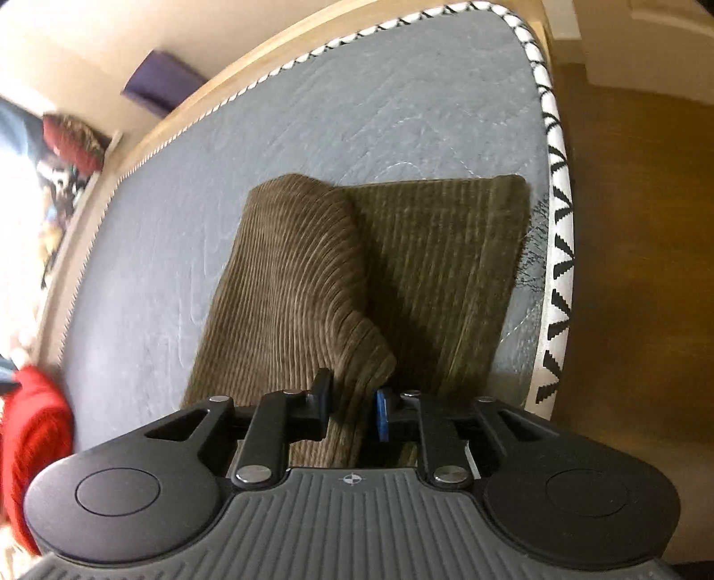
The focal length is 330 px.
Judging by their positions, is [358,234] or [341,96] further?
[341,96]

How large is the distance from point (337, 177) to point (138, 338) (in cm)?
42.1

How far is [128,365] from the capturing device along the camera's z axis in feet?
1.557

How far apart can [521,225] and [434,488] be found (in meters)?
0.163

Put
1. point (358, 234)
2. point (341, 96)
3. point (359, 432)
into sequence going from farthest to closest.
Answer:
point (341, 96) > point (358, 234) > point (359, 432)

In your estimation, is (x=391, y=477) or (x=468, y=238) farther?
(x=468, y=238)

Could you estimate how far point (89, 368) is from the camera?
0.659 meters

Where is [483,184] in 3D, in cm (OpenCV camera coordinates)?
(8.0, -7.2, 18.5)

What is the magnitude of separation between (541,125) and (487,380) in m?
0.176

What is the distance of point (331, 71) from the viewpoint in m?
0.382

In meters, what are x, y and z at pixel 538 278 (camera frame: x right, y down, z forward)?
(0.100, -0.013, 0.161)

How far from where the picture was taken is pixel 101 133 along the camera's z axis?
987mm

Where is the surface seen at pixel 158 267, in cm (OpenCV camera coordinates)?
(-32.8, -5.9, 49.8)

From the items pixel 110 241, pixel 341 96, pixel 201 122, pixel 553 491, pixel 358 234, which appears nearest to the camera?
pixel 553 491

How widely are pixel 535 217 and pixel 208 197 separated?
0.452 meters

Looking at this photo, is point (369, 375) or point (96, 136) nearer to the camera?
point (369, 375)

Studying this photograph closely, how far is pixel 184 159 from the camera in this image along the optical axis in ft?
2.022

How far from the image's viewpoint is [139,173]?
882mm

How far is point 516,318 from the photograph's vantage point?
162mm

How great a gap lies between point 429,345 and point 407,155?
169 millimetres

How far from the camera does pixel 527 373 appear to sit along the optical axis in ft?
0.497

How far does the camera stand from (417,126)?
264 millimetres

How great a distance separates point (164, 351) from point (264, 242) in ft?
0.966
